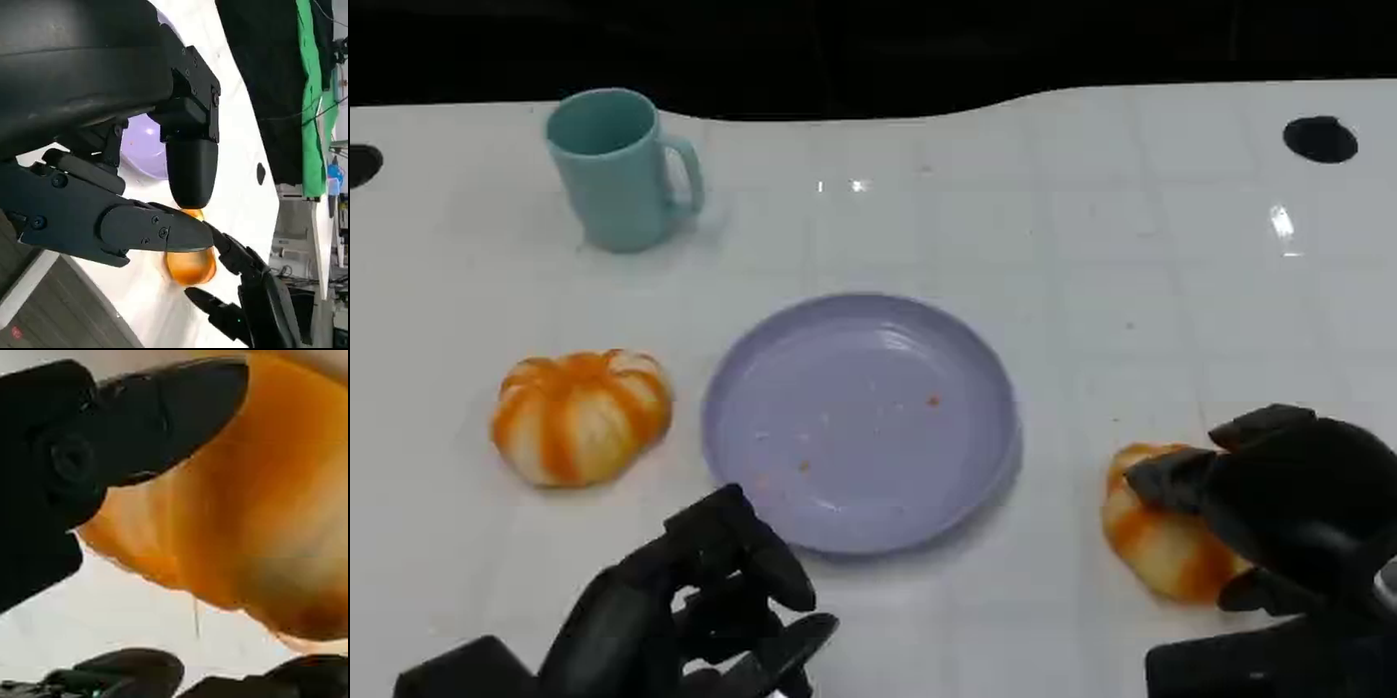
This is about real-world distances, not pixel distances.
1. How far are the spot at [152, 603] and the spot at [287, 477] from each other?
0.126 m
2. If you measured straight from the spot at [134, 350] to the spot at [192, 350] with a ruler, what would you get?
0.017 m
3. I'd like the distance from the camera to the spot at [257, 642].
0.254 m
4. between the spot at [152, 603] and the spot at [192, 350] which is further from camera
The spot at [152, 603]
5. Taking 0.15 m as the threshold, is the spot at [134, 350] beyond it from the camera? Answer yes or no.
Yes
